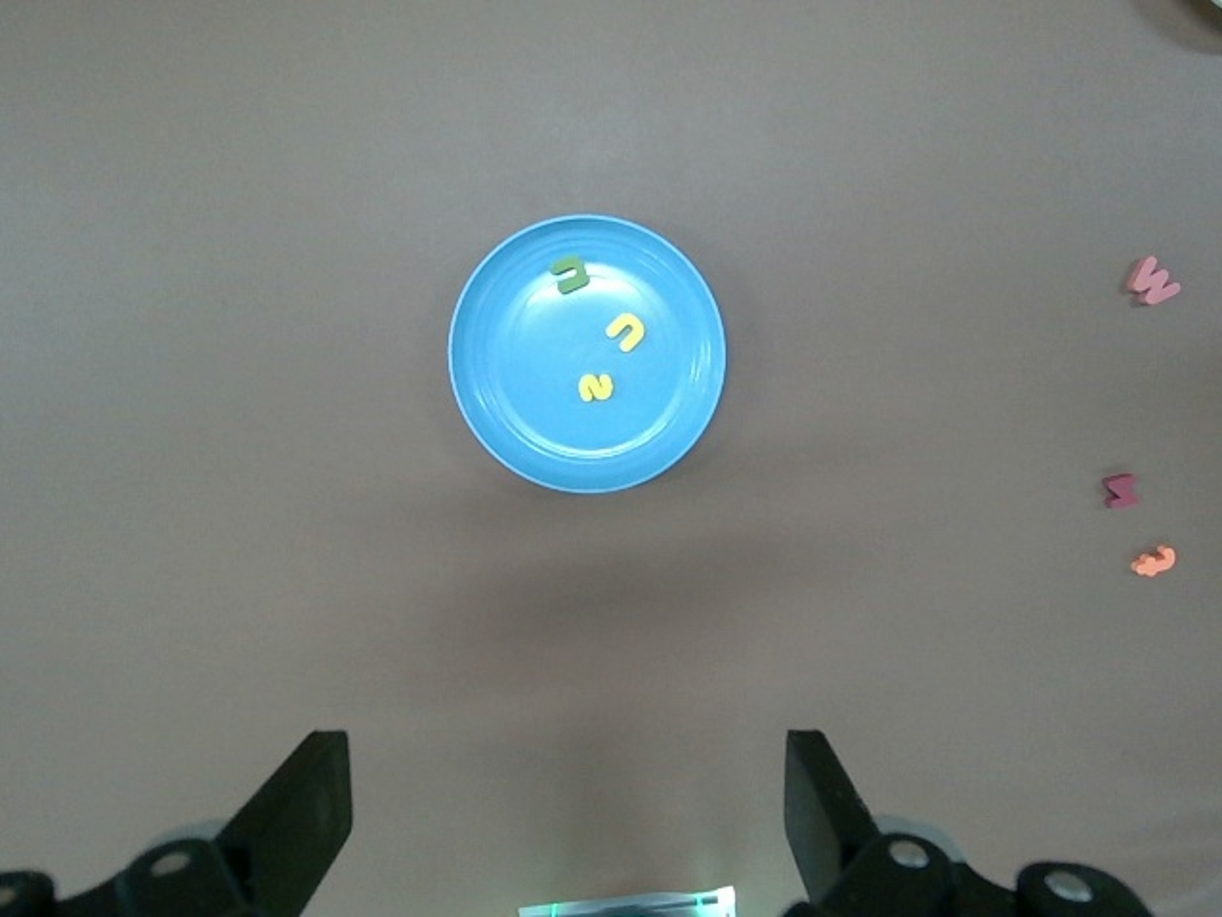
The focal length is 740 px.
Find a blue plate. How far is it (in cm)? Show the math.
Location: (587, 405)
Endpoints: (587, 214), (587, 491)
Size in pixels = 491 − 214 = 277 px
True size ≈ 19.7 cm
Distance from the camera = focal length × true size ÷ size in pixels = 740 × 19.7 ÷ 277 = 52.6 cm
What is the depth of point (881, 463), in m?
0.570
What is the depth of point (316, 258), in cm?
53.5
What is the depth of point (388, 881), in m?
0.654
